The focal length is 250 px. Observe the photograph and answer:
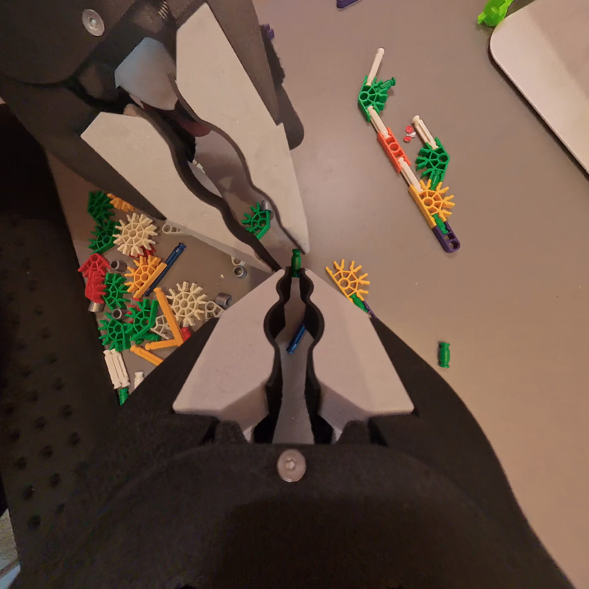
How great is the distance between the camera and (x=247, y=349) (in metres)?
0.08

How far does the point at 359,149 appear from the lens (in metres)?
0.21

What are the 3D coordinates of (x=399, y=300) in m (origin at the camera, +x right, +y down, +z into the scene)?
(0.081, 0.005, 0.190)

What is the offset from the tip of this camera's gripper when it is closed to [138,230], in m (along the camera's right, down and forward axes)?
(-0.135, -0.041, 0.061)

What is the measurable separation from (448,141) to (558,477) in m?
0.25

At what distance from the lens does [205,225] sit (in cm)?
12.0

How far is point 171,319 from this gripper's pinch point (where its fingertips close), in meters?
0.12

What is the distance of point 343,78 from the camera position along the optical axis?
220mm

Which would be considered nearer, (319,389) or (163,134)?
(319,389)

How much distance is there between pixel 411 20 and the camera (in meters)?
0.22

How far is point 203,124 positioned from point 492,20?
0.885 ft

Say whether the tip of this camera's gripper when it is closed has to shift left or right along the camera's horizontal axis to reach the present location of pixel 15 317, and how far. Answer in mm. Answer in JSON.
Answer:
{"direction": "left", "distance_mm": 234}

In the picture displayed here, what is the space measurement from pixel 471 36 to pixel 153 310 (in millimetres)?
352

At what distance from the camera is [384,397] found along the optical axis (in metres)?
0.07

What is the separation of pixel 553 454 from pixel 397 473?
20.3 cm

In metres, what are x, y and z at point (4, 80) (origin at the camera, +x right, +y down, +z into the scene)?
(-0.100, -0.074, 0.085)

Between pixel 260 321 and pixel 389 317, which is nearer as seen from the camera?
pixel 260 321

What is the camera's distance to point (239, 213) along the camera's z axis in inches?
8.51

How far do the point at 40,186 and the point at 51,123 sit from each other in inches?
8.14

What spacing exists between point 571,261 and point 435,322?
0.10m

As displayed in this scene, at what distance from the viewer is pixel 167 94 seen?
0.365 ft

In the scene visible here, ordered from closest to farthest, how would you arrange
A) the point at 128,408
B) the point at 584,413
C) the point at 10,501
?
the point at 128,408, the point at 584,413, the point at 10,501

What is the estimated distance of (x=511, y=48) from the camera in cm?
19.9

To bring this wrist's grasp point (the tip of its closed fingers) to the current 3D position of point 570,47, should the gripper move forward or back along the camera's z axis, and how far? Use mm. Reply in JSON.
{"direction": "forward", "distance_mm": 41}

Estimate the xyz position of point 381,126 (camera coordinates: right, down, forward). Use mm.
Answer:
(71, -138, 203)

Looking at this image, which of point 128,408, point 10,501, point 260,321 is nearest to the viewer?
point 128,408

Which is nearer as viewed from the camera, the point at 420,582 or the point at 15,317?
the point at 420,582
